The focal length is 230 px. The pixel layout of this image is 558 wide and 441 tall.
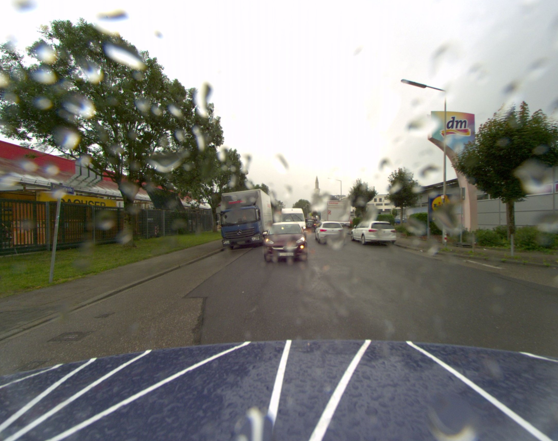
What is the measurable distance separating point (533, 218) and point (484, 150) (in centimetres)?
918

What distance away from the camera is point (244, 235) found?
533 inches

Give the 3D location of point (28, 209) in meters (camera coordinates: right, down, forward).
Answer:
(-13.85, -0.62, 13.63)

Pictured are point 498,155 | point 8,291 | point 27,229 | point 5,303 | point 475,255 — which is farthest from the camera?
point 27,229

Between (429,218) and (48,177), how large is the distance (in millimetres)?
33424

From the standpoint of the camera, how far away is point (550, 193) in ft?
46.0

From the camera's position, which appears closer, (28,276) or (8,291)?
(8,291)

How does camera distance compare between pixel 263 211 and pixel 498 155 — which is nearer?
pixel 498 155

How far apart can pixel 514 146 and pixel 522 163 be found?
106 cm

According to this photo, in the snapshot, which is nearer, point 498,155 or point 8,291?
point 8,291

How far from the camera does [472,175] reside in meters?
11.4

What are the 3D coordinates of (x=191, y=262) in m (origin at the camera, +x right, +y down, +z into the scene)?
(-3.80, 1.85, 10.34)

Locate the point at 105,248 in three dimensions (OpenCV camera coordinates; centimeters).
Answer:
(-1010, 161, 1411)

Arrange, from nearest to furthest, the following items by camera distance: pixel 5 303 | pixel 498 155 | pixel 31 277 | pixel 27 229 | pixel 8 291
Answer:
pixel 5 303 < pixel 8 291 < pixel 31 277 < pixel 498 155 < pixel 27 229

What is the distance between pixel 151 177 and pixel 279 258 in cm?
997

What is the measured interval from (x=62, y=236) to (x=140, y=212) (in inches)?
261

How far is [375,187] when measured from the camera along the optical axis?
1328 inches

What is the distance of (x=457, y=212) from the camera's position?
22411 mm

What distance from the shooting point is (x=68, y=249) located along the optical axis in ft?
42.0

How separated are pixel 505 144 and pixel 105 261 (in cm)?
1834

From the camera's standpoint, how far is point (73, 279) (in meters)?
7.19

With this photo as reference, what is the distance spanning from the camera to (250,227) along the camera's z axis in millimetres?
13503

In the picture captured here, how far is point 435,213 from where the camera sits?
14.9 meters
